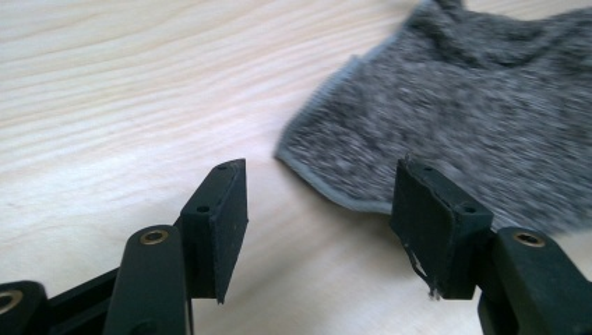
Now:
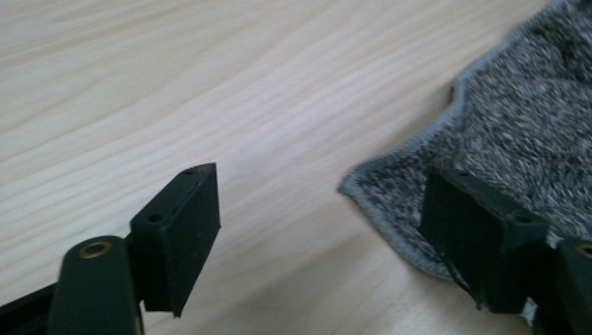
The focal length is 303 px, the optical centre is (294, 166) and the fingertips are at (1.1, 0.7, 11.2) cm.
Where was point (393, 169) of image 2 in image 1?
[309, 126]
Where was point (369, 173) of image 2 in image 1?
[293, 136]
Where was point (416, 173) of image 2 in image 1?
[332, 125]
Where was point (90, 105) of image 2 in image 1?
[85, 32]
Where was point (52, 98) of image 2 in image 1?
[51, 21]
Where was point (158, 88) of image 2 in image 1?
[146, 29]
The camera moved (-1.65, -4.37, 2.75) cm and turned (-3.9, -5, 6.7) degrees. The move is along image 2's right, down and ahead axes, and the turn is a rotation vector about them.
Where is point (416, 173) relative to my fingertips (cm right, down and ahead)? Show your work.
Match in image 1: (332, 125)
Lens distortion: small
Without the rotation = (332, 125) rotated by (3.9, 5, -6.7) degrees = (353, 97)
Parallax in y = 97 - 173 = -76 px
Pixels from centre = 97 - 166 = -69 px
Depth = (focal length * move down - pixels from centre * move ahead) / parallax = (303 * (-4.37) - (-69) * 2.75) / (-76) = (-1324.11 - (-189.75)) / (-76) = -1134.36 / (-76) = 14.9 cm
Right of the camera = (x - centre x) * depth / focal length = (416 - 294) * 14.9 / 303 = 6.0 cm
Down from the camera = (y - centre y) * depth / focal length = (173 - 166) * 14.9 / 303 = 0.3 cm
Offset = (right, down, depth) - fingertips = (6.0, 0.3, 14.9) - (1.1, 0.7, 11.2) = (4.9, -0.4, 3.7) cm
Between the fingers? no
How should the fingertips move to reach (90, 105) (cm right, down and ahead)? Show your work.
Match in image 1: (85, 32)
Lens distortion: small
Without the rotation = (85, 32) rotated by (3.9, 5, -6.7) degrees = (102, 39)
Parallax in y = 39 - 105 = -66 px
Pixels from centre = 39 - 166 = -127 px
Depth = (focal length * move down - pixels from centre * move ahead) / parallax = (303 * (-4.37) - (-127) * 2.75) / (-66) = (-1324.11 - (-349.25)) / (-66) = -974.86 / (-66) = 14.8 cm
Right of the camera = (x - centre x) * depth / focal length = (90 - 294) * 14.8 / 303 = -10.0 cm
Down from the camera = (y - centre y) * depth / focal length = (105 - 166) * 14.8 / 303 = -3.0 cm
Offset = (right, down, depth) - fingertips = (-10.0, -3.0, 14.8) - (1.1, 0.7, 11.2) = (-11.1, -3.7, 3.6) cm
Between the fingers? no
